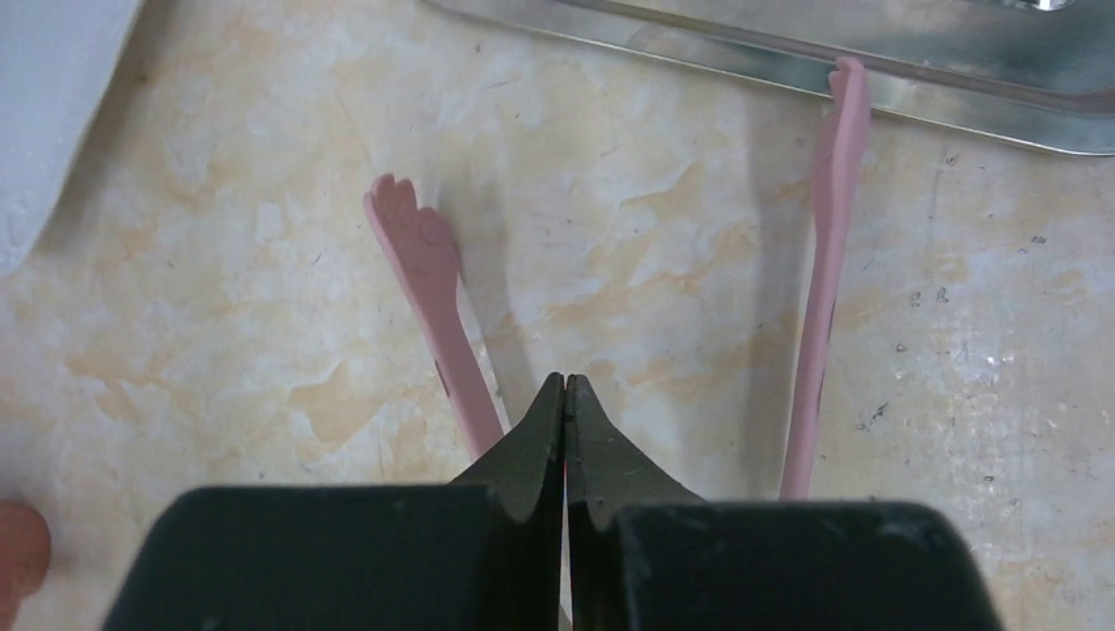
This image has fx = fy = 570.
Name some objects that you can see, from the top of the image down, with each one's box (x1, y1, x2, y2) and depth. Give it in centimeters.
- metal tray: [426, 0, 1115, 155]; 15.7 cm
- pink back scratcher: [364, 58, 870, 500]; 19.1 cm

